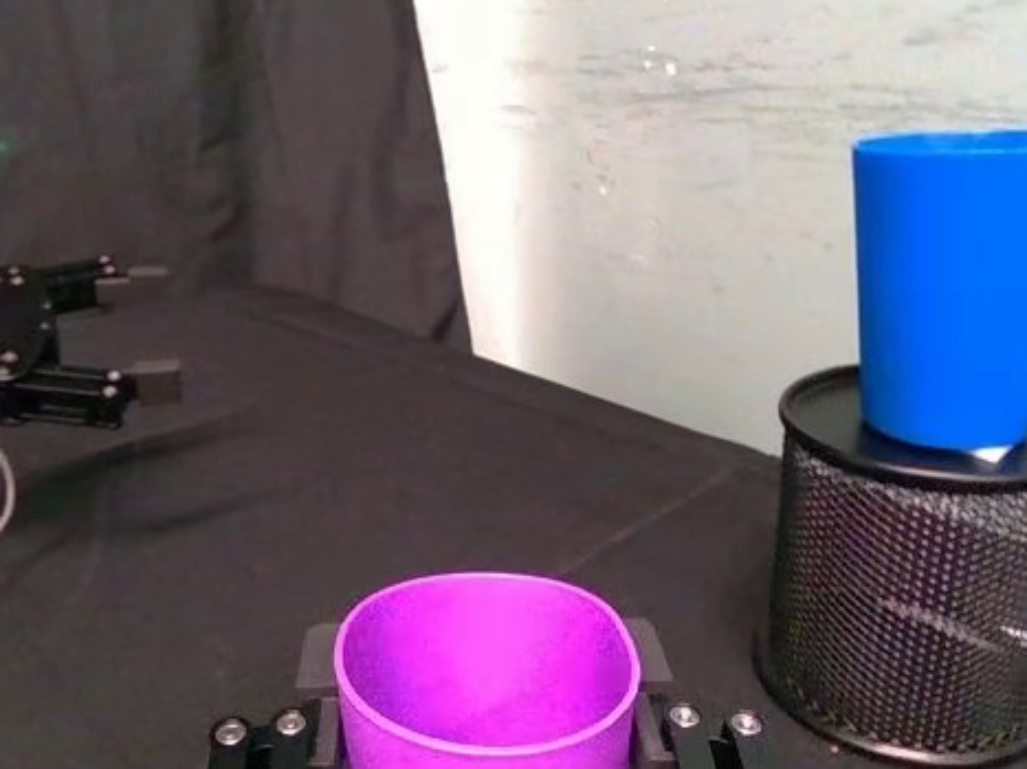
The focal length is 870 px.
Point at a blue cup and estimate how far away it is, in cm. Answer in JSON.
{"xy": [977, 223], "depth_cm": 21.3}
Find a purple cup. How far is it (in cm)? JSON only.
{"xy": [489, 684], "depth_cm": 17.0}
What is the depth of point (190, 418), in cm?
56.6
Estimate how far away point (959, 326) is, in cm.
22.5
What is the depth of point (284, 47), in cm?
87.1
